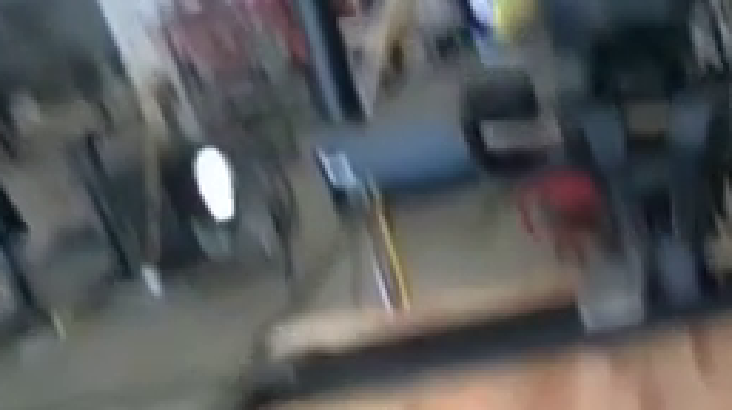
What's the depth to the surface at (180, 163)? Approx. 3.64m
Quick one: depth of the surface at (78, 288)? Approx. 3.72m
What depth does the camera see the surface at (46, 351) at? Approx. 3.20m
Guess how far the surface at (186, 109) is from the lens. Approx. 3.57m
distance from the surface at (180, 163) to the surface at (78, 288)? Approx. 0.61m
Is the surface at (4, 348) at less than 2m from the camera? No
